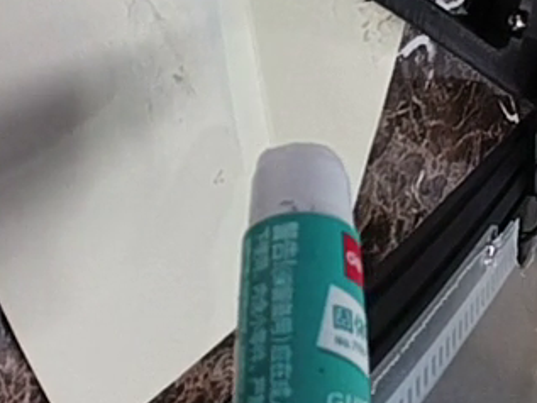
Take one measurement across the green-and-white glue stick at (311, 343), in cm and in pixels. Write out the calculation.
Physical size ≈ 2.2 cm
Opposite edges: (236, 343), (366, 343)
Apparent size = 366 - 236 = 130 px
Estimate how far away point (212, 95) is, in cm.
17.6
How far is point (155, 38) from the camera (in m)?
0.156
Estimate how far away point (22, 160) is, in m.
0.129
